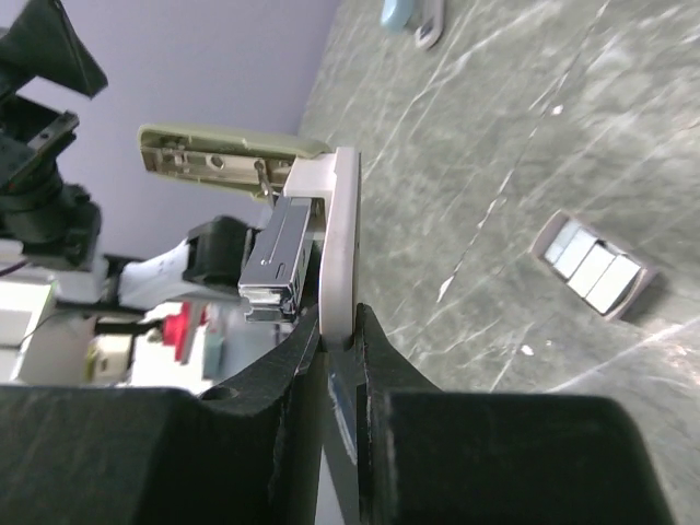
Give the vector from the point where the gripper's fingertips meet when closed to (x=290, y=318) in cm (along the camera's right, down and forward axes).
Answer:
(-1.4, -0.2, -2.5)

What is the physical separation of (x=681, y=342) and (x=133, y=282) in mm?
561

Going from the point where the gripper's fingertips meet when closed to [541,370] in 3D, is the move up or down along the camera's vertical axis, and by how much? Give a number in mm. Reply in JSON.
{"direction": "down", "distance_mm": 42}

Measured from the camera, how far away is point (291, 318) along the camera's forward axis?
124 millimetres

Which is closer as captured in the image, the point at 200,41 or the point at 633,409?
the point at 633,409

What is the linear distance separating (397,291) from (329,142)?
290mm

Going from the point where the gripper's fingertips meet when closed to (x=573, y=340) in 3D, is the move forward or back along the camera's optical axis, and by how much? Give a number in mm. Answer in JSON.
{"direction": "forward", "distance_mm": 72}

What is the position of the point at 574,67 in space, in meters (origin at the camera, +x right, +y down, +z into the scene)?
(0.126, -0.112, 0.247)

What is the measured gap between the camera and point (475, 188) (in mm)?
308

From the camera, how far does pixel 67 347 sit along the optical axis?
0.952m

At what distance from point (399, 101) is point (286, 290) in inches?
14.08

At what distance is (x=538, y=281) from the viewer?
24.7 centimetres

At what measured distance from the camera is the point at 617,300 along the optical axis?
19.4 cm

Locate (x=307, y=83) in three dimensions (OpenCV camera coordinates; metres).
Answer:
(-0.084, -0.299, 0.727)

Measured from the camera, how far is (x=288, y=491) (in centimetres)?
6.3

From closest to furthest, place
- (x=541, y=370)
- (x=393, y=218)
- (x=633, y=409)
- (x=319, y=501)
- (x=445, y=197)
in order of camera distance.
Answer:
(x=319, y=501)
(x=633, y=409)
(x=541, y=370)
(x=445, y=197)
(x=393, y=218)

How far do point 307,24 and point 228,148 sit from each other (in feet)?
1.906

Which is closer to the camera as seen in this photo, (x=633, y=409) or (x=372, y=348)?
(x=372, y=348)

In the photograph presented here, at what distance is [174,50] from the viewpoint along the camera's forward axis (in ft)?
2.120

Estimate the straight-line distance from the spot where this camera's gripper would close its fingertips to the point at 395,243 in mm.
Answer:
251

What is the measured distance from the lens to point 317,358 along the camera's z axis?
97mm

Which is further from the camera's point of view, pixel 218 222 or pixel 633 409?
pixel 218 222

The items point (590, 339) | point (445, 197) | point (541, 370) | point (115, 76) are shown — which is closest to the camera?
point (590, 339)

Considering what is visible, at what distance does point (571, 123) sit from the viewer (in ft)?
0.798

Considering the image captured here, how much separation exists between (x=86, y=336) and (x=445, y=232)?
1.053 m

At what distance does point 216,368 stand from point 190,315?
0.516m

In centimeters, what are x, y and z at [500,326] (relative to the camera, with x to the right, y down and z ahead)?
(8.8, 4.1, 26.7)
